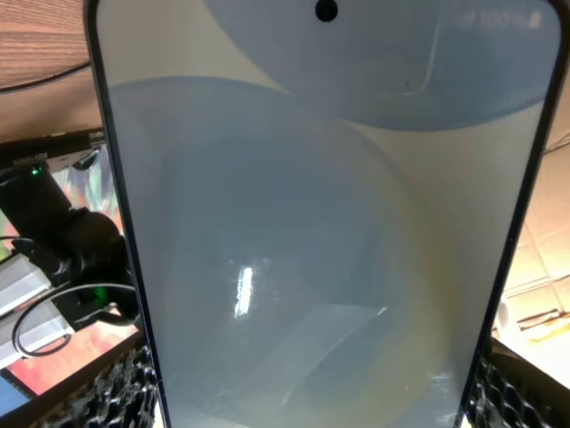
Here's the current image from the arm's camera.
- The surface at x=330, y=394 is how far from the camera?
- It's about 9.0 centimetres away.
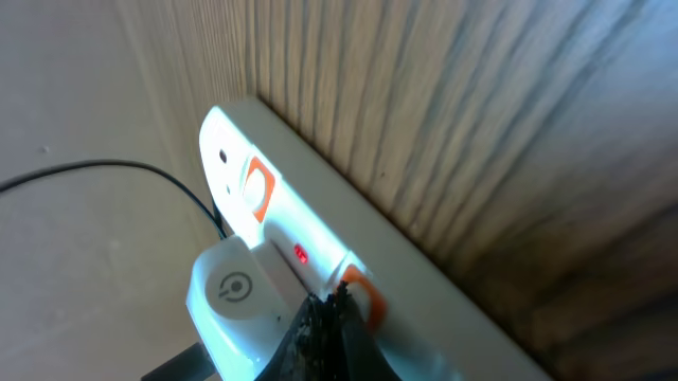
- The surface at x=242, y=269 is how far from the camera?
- It's about 10.9 centimetres away.
